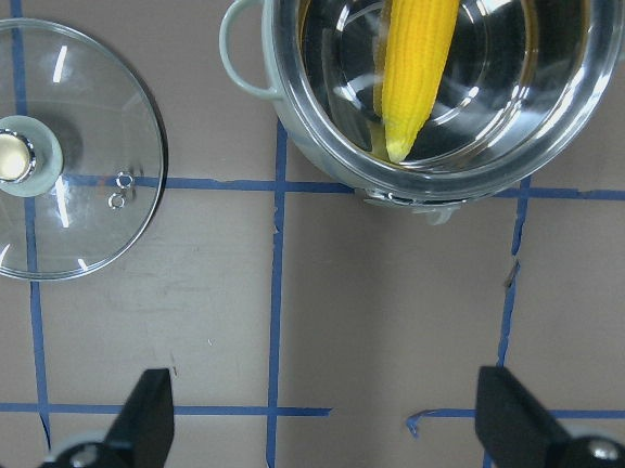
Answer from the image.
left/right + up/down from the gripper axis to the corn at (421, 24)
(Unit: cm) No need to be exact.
8 cm right, then 16 cm up
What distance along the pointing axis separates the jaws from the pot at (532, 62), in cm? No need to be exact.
28 cm
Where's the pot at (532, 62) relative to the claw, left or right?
right
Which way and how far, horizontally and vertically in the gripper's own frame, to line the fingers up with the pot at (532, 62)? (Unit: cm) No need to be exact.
18 cm right, then 14 cm up
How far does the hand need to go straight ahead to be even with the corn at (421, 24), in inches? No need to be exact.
10 in
